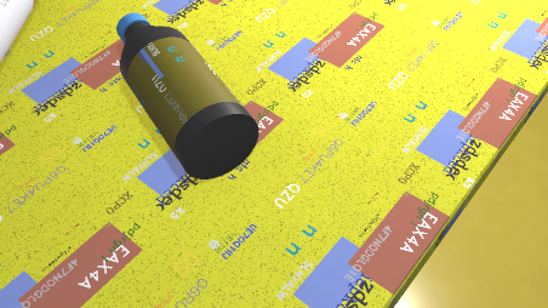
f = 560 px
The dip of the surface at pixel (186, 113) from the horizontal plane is 27 degrees.
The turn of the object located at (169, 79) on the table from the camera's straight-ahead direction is 28 degrees.
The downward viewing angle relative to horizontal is 51 degrees.
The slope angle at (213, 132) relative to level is 90 degrees.
